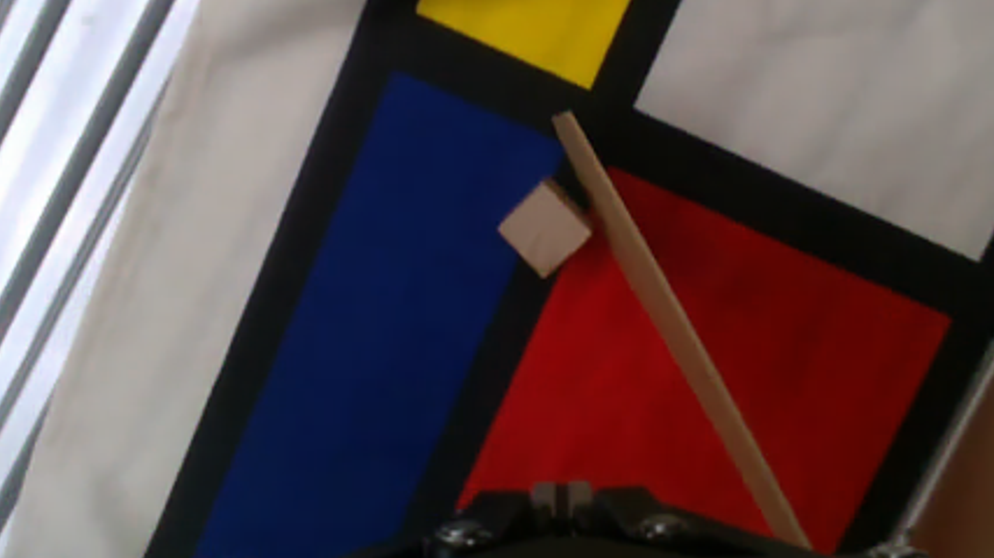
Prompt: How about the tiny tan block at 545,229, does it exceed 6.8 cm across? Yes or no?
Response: No

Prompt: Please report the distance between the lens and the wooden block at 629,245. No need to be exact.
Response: 41 cm

